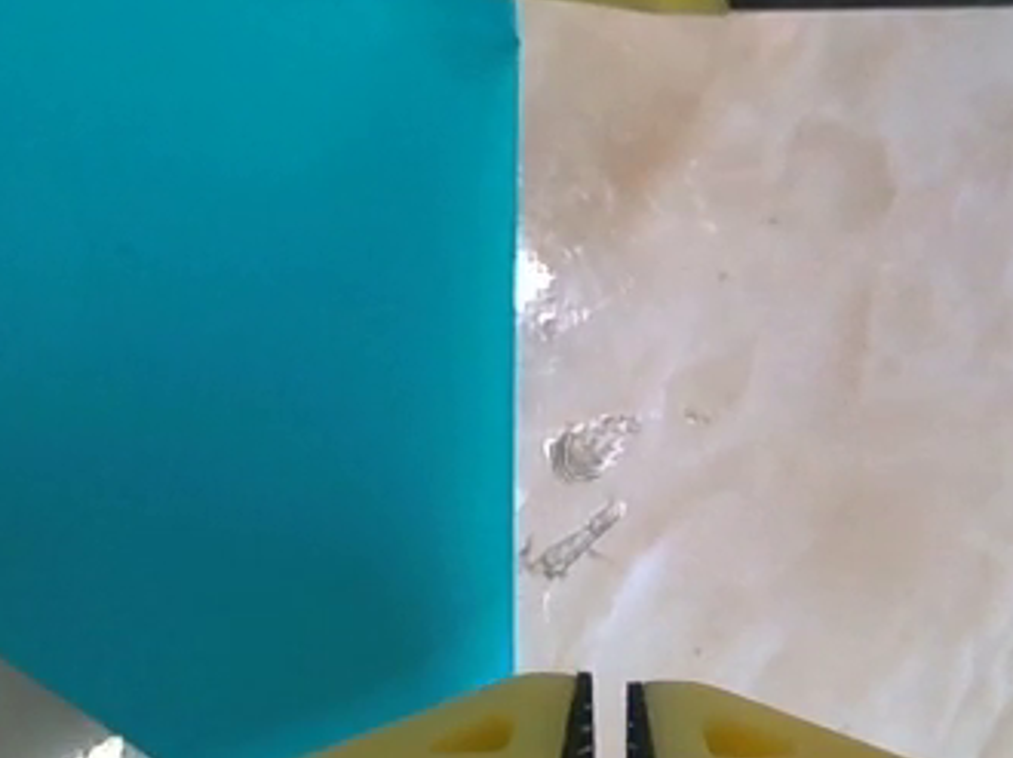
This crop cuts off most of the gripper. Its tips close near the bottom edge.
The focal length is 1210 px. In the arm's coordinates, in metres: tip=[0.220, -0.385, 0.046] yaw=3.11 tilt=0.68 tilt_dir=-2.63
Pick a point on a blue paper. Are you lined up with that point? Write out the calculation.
Blue paper: at (81, 201)
Spot straight below the gripper: (435, 612)
Gap right in the image ≈ -0.031 m
Gap up in the image ≈ 0.041 m
Image right, in the arm's axes = (cos(yaw), sin(yaw)) = (cos(3.11), sin(3.11)) = (-1.000, 0.032)
Image up, in the arm's axes = (-sin(yaw), cos(yaw)) = (-0.032, -1.000)
Move = gap right × image right + gap up × image up = -0.031 × (-1.000, 0.032) + 0.041 × (-0.032, -1.000) = (0.030, -0.042) m
Goal = tip + move = (0.220, -0.385) + (0.030, -0.042) = (0.250, -0.427) m
Distance to move = √(0.030² + (-0.042)²) = 0.052 m
Lined up (within 0.02 m)? 0.052 ≥ 0.02, so no
